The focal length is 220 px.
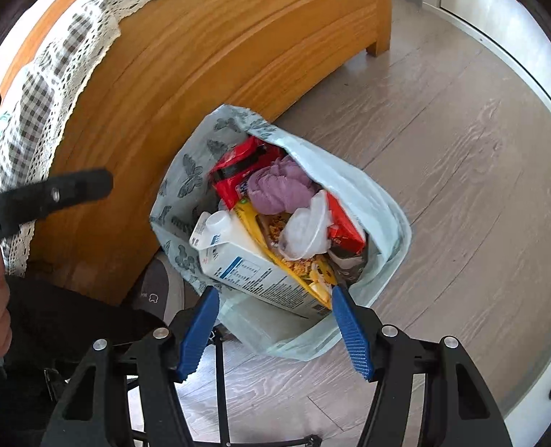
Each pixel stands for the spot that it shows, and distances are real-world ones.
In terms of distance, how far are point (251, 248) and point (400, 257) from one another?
6.24 inches

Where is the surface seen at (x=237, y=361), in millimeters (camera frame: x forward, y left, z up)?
(429, 86, -311)

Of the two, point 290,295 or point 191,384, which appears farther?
point 191,384

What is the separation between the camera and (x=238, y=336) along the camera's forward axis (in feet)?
0.737

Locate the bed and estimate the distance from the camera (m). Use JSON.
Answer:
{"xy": [191, 63], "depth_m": 0.210}

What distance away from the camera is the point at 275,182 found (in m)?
0.241

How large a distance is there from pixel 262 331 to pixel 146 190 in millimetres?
282

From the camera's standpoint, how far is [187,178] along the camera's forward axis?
0.279 meters

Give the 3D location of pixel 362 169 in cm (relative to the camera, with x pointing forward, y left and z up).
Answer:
(40.7, -17.1, 10.8)

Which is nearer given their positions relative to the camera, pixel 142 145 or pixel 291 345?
pixel 291 345

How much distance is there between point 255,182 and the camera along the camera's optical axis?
259 mm

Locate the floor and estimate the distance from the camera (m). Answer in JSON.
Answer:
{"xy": [459, 165], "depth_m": 0.336}

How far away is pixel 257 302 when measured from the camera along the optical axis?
279mm

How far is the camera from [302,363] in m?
0.385

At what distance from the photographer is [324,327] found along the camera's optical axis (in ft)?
0.712

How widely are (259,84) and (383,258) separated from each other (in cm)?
31.3

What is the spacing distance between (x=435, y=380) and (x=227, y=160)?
0.285m

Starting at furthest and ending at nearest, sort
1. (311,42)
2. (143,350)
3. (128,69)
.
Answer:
(311,42) > (128,69) > (143,350)

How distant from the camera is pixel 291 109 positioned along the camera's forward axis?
47.7 centimetres

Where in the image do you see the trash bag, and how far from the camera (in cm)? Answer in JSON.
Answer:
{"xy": [364, 194], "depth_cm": 20.1}
